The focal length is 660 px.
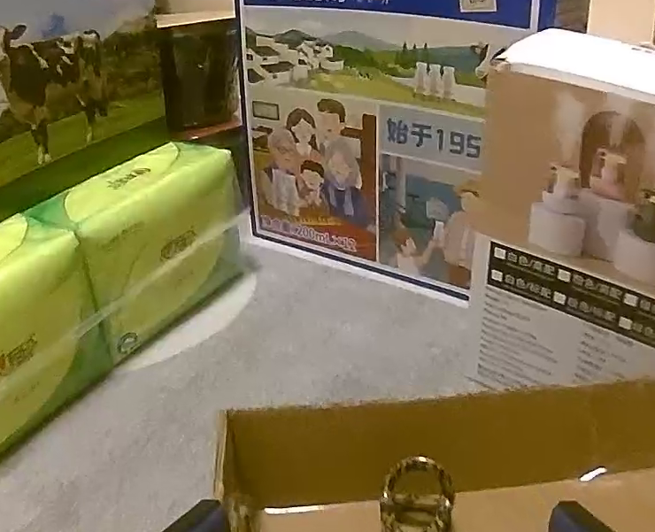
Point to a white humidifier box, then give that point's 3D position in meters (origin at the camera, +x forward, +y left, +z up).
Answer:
(622, 207), at (0.266, -0.127, 0.028)

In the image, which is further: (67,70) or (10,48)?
(67,70)

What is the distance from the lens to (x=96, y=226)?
0.356 m

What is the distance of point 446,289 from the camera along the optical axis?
44.4 centimetres

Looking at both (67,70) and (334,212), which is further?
(334,212)

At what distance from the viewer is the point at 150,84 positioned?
428mm

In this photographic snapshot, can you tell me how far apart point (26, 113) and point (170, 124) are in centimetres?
15.2

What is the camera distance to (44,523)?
0.283 meters

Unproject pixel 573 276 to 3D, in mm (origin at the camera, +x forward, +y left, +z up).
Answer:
(297, -115, -3)

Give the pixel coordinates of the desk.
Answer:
(118, 428)

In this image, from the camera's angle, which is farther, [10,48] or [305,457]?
[10,48]

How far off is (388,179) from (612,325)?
191 mm

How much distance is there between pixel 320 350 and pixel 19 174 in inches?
8.39

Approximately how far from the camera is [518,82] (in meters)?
0.277

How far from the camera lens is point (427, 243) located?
1.439 feet

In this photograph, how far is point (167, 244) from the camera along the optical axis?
39.8 centimetres

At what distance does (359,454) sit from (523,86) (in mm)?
176

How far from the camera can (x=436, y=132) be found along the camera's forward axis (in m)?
0.399

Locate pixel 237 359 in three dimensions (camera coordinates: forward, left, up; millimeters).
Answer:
(392, 54, -55)
